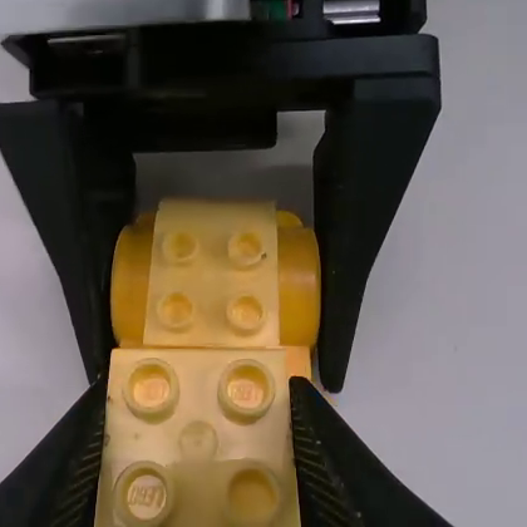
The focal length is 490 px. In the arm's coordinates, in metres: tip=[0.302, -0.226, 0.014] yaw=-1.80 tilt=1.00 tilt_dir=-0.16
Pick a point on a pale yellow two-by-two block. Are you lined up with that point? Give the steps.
Pale yellow two-by-two block: pixel (198, 442)
Spot straight below the gripper: (199, 408)
Gap right in the picture ≈ 0.002 m
Gap up in the picture ≈ -0.008 m
Picture right, in the arm's axes = (cos(yaw), sin(yaw)) = (cos(-1.80), sin(-1.80)) = (-0.227, -0.974)
Picture up, in the arm's axes = (-sin(yaw), cos(yaw)) = (0.974, -0.227)
Move = gap right × picture right + gap up × picture up = 0.002 × (-0.227, -0.974) + (-0.008) × (0.974, -0.227) = (-0.008, 0.000) m
Goal = tip + move = (0.302, -0.226) + (-0.008, 0.000) = (0.294, -0.226) m
Distance to move = √((-0.008)² + 0.000²) = 0.008 m
Lined up (within 0.02 m)? 0.008 < 0.02, so yes
